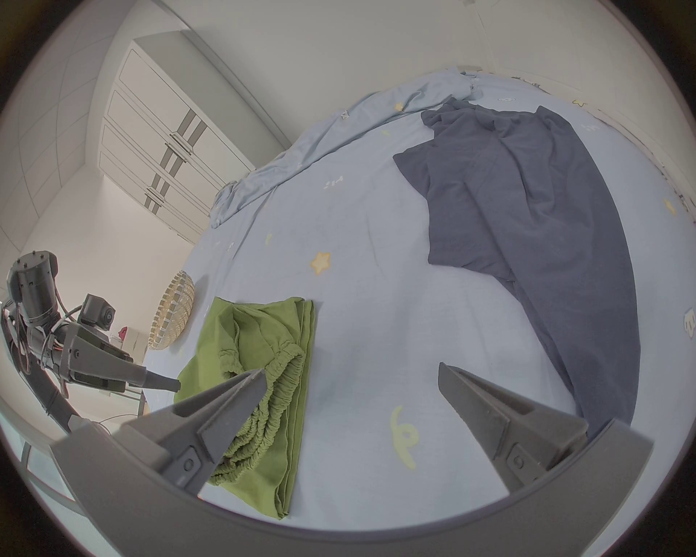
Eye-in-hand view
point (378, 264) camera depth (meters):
0.224
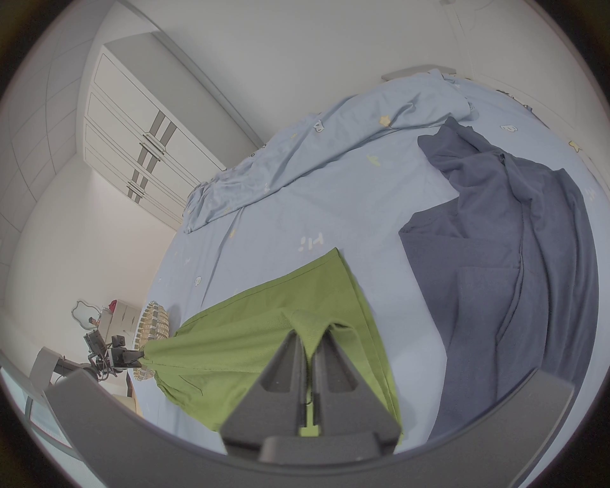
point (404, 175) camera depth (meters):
0.261
